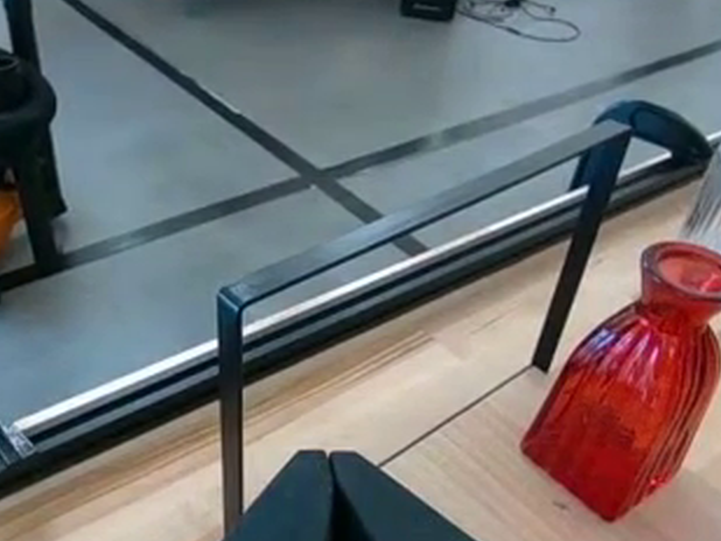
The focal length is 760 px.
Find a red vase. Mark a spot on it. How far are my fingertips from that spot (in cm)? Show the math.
Where the fingertips would meet: pixel (336, 486), depth ~ 11.0 cm
Red vase: pixel (617, 425), depth ~ 30.9 cm
Forward = object depth - fingertip depth = 30.9 - 11.0 = 19.9 cm
Right of the fingertips ~ 13.4 cm
Down from the fingertips ~ 1.0 cm
Straight-line distance = sqrt(forward**2 + right**2 + down**2) = sqrt(19.9**2 + 13.4**2 + 1.0**2) = 24.0 cm
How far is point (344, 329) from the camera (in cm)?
47.8
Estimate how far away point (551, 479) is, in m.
0.342
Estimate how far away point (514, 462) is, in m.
0.348
